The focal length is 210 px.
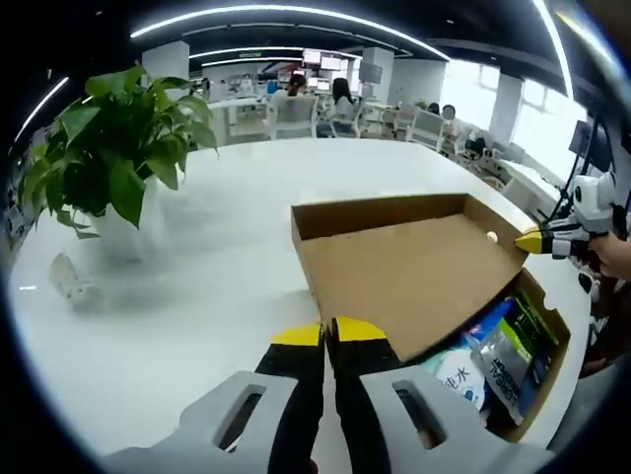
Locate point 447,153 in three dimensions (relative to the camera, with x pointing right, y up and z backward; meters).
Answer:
(2.116, 1.308, -2.969)

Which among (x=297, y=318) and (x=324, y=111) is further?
(x=324, y=111)

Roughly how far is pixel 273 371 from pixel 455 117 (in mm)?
3904

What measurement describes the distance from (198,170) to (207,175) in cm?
6.7

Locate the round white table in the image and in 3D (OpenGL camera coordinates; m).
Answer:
(197,326), at (-0.155, -0.118, -0.203)

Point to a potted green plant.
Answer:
[108, 157]

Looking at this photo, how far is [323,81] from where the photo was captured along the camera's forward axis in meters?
2.735

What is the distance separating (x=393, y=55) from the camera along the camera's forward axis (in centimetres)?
482.5

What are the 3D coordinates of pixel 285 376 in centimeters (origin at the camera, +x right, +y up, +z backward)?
(-1.4, -5.3, -6.2)

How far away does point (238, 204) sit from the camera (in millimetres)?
405

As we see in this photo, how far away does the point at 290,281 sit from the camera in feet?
0.906

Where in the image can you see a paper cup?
[66,281]

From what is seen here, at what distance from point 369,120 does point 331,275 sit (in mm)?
5017

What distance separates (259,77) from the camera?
184.43 inches

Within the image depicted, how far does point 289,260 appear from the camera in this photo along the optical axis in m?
0.306

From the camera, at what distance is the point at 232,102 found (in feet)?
7.850

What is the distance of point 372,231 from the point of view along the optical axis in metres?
0.244

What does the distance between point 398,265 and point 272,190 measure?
348mm

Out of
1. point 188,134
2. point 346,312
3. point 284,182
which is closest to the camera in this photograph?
point 346,312

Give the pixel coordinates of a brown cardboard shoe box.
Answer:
(544,367)

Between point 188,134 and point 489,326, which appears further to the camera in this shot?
point 188,134
